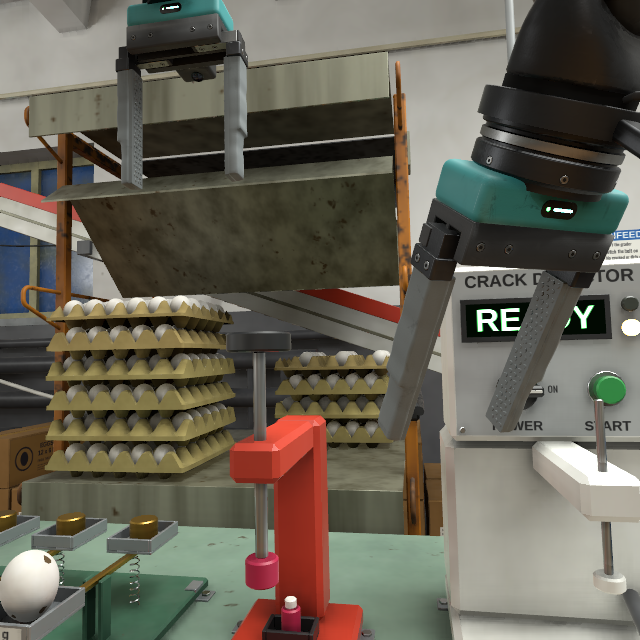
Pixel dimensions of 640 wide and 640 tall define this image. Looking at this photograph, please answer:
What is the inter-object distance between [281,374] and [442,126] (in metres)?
1.734

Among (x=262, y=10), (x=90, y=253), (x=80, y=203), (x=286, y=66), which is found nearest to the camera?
(x=286, y=66)

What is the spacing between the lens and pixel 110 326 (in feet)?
3.454

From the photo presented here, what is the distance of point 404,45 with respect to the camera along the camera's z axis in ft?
9.922

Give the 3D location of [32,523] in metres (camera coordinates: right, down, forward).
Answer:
(-0.363, 0.257, 0.643)

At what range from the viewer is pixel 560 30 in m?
0.188

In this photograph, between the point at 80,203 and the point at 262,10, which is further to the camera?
the point at 262,10

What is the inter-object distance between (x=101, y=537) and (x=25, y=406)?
2.820m

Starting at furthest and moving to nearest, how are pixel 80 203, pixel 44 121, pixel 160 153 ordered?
pixel 160 153
pixel 80 203
pixel 44 121

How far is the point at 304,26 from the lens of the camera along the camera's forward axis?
125.55 inches

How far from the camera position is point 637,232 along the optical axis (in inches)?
108.87

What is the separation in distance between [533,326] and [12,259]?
4.195 meters

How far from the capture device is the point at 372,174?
94.9 cm

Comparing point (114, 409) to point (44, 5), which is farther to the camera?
point (44, 5)

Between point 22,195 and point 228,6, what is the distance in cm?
216.0

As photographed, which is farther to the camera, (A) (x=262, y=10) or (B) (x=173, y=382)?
(A) (x=262, y=10)

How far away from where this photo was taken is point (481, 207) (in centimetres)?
21.4

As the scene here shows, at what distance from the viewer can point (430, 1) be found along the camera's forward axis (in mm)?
3056

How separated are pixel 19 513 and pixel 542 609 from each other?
2.422 meters

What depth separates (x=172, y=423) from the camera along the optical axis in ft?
3.317

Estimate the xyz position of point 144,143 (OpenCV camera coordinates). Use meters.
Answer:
(-0.440, -0.442, 1.277)

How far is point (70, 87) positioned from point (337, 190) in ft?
10.381

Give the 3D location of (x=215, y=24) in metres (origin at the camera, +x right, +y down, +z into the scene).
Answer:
(-0.084, -0.238, 0.410)
